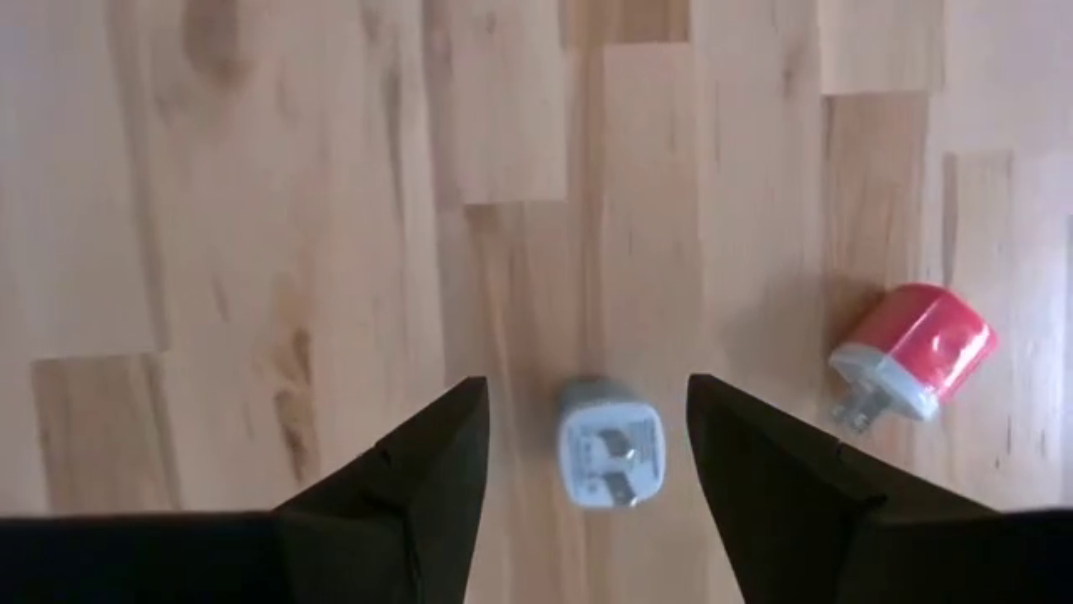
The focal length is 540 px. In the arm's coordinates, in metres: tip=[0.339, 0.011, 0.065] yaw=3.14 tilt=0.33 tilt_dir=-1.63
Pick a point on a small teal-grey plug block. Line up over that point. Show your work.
Small teal-grey plug block: at (611, 440)
Spot straight below the gripper: (577, 351)
Offset right in the image ≈ 0.007 m
Offset up in the image ≈ -0.021 m
Image right, in the arm's axes = (cos(yaw), sin(yaw)) = (cos(3.14), sin(3.14)) = (-1.000, 0.002)
Image up, in the arm's axes = (-sin(yaw), cos(yaw)) = (-0.002, -1.000)
Move = offset right * image right + offset up * image up = 0.007 * (-1.000, 0.002) + (-0.021) * (-0.002, -1.000) = (-0.007, 0.021) m
New position = tip + move = (0.339, 0.011) + (-0.007, 0.021) = (0.332, 0.032) m
Length of the move = sqrt((-0.007)^2 + 0.021^2) = 0.022 m
Lined up already (within 0.02 m)? 0.022 >= 0.02, so no
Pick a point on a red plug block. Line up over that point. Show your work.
Red plug block: at (909, 349)
Spot straight below the gripper: (577, 351)
Offset right in the image ≈ 0.098 m
Offset up in the image ≈ 0.004 m
Image right, in the arm's axes = (cos(yaw), sin(yaw)) = (cos(3.14), sin(3.14)) = (-1.000, 0.002)
Image up, in the arm's axes = (-sin(yaw), cos(yaw)) = (-0.002, -1.000)
Move = offset right * image right + offset up * image up = 0.098 * (-1.000, 0.002) + 0.004 * (-0.002, -1.000) = (-0.098, -0.004) m
New position = tip + move = (0.339, 0.011) + (-0.098, -0.004) = (0.241, 0.007) m
Length of the move = sqrt((-0.098)^2 + (-0.004)^2) = 0.098 m
Lined up already (within 0.02 m)? 0.098 >= 0.02, so no
